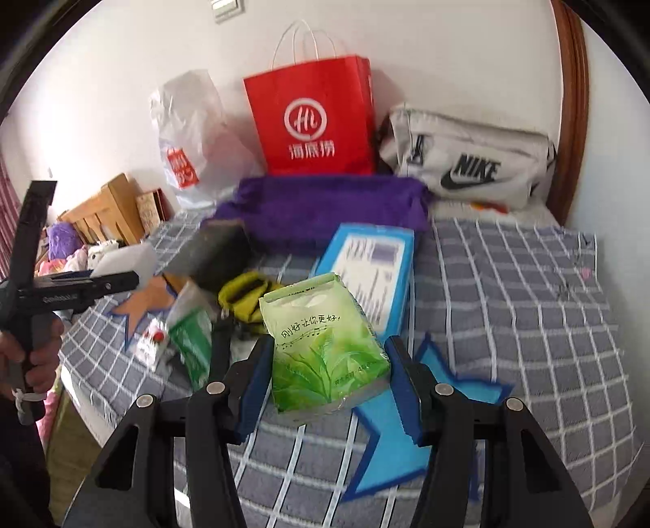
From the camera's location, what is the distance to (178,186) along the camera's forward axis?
486mm

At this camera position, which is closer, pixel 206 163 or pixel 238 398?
pixel 238 398

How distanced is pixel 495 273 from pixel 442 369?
0.164m

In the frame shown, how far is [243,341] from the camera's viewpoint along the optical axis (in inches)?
9.59

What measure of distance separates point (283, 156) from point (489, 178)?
408 millimetres

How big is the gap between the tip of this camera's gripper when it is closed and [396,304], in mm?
94

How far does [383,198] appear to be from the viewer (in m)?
0.425

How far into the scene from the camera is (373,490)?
0.453ft

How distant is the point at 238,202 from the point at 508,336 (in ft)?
1.527

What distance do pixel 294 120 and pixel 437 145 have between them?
26.9cm

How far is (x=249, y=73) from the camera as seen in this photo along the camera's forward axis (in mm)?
434

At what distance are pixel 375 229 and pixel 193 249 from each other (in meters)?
0.238

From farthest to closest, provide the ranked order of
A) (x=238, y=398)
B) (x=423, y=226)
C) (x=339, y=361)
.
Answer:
(x=423, y=226), (x=339, y=361), (x=238, y=398)

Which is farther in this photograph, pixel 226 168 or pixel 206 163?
pixel 226 168

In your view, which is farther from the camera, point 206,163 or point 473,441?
point 206,163

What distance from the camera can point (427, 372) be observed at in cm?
8.5

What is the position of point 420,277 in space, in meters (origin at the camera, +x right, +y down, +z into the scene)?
(0.110, 0.001, 0.294)

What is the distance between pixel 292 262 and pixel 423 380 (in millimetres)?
286

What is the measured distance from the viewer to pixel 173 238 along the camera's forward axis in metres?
0.464

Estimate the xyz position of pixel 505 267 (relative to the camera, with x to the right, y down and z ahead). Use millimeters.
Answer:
(242, -13, 286)

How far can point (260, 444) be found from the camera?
179 mm

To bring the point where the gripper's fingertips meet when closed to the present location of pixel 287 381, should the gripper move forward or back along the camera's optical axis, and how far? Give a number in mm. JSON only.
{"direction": "back", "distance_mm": 25}

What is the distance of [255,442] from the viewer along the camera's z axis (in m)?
0.180

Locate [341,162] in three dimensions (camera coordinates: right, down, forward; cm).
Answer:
(2.1, -22.2, 45.4)

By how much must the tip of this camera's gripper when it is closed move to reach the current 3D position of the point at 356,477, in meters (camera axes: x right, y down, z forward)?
(0.019, 0.121, 0.021)

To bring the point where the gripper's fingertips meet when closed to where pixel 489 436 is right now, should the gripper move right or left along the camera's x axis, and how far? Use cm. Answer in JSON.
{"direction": "right", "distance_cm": 5.1}

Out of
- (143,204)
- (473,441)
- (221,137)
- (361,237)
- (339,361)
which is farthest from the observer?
(143,204)
